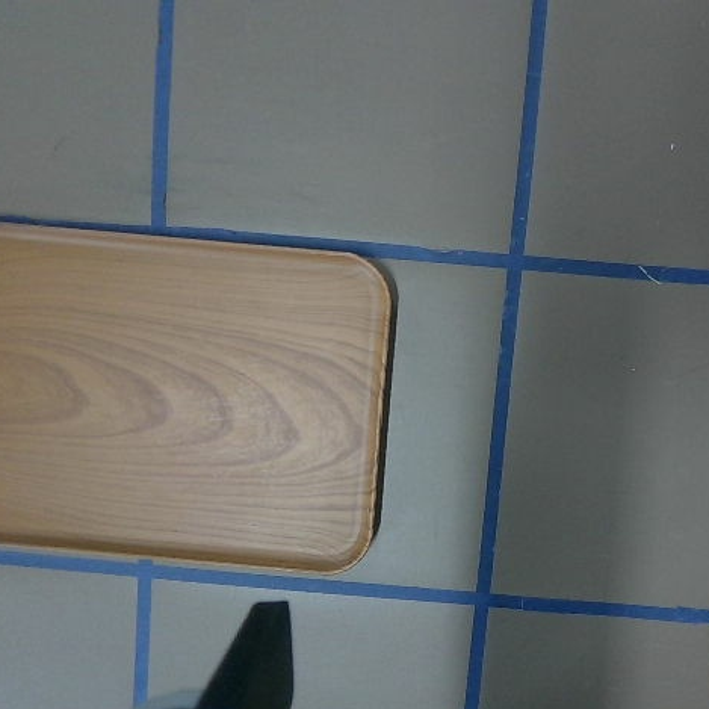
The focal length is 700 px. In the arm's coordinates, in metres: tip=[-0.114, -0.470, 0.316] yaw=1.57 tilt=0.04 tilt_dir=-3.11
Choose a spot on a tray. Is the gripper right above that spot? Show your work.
Tray: at (171, 396)
Going straight down, the gripper lands at: (468, 415)
Offset right in the picture ~ -0.206 m
Offset up in the picture ~ 0.018 m
Picture right, in the arm's axes = (cos(yaw), sin(yaw)) = (cos(1.57), sin(1.57)) = (0.001, 1.000)
Picture up, in the arm's axes = (-sin(yaw), cos(yaw)) = (-1.000, 0.001)
Move = offset right * picture right + offset up * picture up = -0.206 * (0.001, 1.000) + 0.018 * (-1.000, 0.001) = (-0.018, -0.206) m
Target = tip + move = (-0.114, -0.470) + (-0.018, -0.206) = (-0.132, -0.676) m
Length of the move = sqrt((-0.018)**2 + (-0.206)**2) = 0.207 m
Lined up (within 0.02 m)? 0.207 >= 0.02, so no
